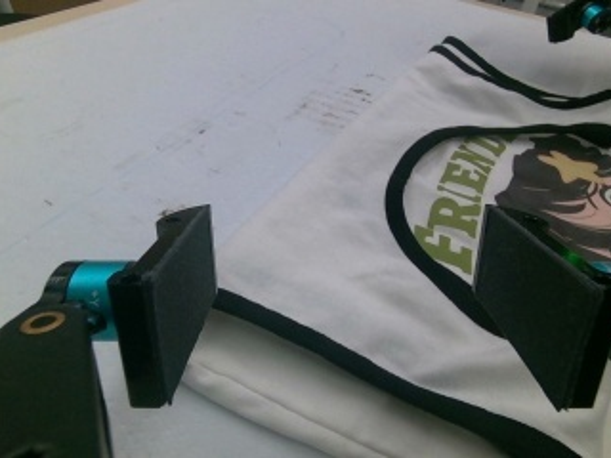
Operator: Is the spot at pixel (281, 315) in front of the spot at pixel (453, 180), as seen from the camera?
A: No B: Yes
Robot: B
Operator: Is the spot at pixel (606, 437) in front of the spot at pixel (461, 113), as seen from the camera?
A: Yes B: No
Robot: A
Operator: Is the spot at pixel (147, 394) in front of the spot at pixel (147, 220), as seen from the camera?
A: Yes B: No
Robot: A
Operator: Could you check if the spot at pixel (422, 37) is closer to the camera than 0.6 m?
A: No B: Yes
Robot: B
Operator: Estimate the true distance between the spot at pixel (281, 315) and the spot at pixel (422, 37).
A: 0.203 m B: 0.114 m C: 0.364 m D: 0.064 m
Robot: C
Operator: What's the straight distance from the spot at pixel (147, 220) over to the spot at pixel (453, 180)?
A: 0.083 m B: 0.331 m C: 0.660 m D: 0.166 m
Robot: D
